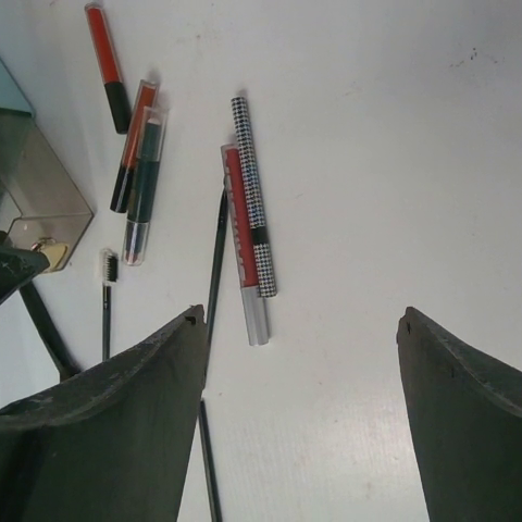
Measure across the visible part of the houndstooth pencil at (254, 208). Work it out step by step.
Actual size: about 13.0 cm
Endpoints: (237, 97), (269, 296)
Size in the image = sqrt((269 - 237)^2 + (296 - 97)^2) = 202 px
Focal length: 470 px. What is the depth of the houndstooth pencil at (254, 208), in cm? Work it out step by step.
Distance = focal length * actual size / size in the image = 470 * 13.0 / 202 = 30.2 cm
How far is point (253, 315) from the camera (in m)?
0.31
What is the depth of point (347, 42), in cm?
26.0
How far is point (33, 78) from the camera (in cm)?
43.4
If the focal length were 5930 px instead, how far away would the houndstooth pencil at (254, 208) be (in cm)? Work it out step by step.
Distance = focal length * actual size / size in the image = 5930 * 13.0 / 202 = 381.6 cm
